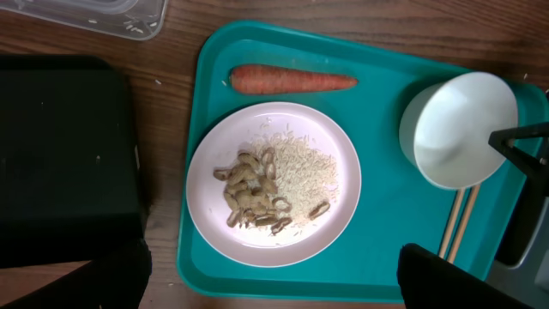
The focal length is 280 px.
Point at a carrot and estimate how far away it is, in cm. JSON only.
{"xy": [256, 78], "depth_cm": 25.6}
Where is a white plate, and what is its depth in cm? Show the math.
Location: (256, 249)
Opposite edges: (186, 184), (360, 184)
Size in the image = 360 - 186 = 174 px
Real size ≈ 18.7 cm
Depth = focal length × real size / size in the image = 280 × 18.7 / 174 = 30.1 cm
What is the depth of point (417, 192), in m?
0.347
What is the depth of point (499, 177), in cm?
35.8
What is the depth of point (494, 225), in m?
0.368
